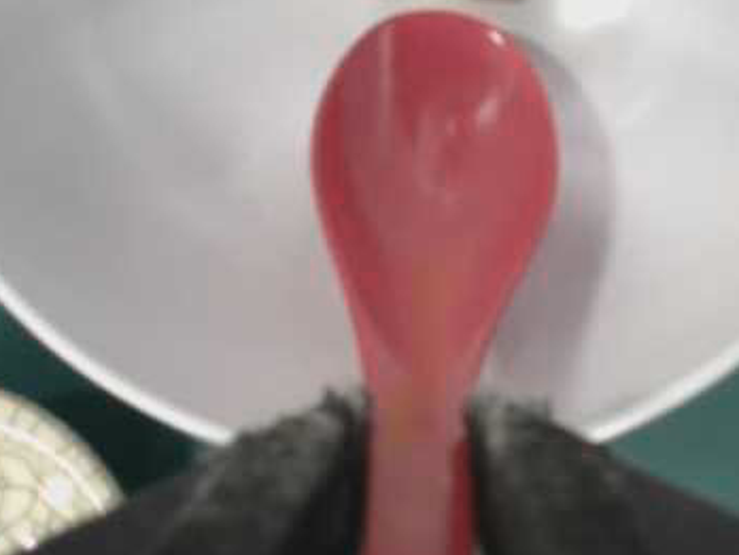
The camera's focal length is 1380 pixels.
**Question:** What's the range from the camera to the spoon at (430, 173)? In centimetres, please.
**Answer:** Around 19.2 centimetres.

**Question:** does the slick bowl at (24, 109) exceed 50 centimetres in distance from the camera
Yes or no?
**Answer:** No

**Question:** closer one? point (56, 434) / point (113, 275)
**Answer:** Point (113, 275) sits closer.

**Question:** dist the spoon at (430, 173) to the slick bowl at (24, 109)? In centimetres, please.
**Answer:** Best guess: 6.4 centimetres.

